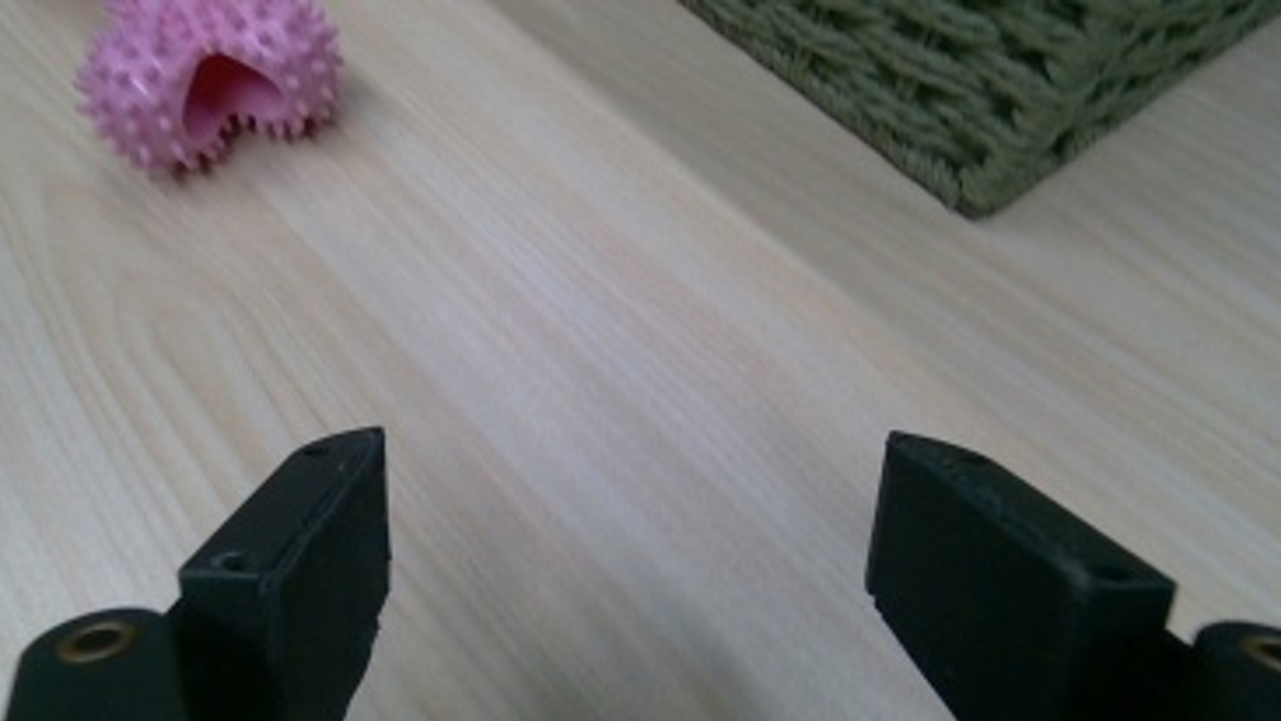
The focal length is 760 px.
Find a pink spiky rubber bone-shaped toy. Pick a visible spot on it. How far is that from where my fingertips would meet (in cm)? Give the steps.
Where the fingertips would meet: at (615, 464), depth ~ 11.2 cm
Pink spiky rubber bone-shaped toy: at (204, 68), depth ~ 17.3 cm
Ahead = object depth - fingertip depth = 17.3 - 11.2 = 6.1 cm
Right of the fingertips ~ -8.9 cm
Down from the fingertips ~ -8.7 cm
Straight-line distance = sqrt(ahead**2 + right**2 + down**2) = sqrt(6.1**2 + (-8.9)**2 + (-8.7)**2) = 13.9 cm
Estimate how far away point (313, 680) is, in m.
0.07
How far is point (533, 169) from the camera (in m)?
0.19
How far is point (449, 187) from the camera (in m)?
0.18
